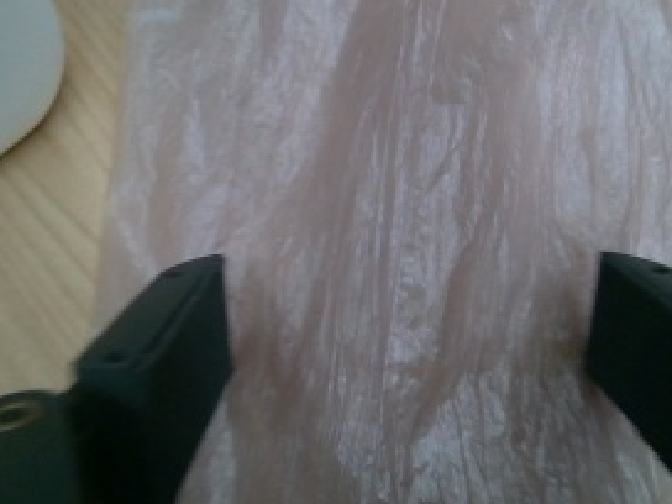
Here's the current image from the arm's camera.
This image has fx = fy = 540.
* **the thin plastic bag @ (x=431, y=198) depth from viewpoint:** 11.2 centimetres.
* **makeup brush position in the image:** Makeup brush not visible.
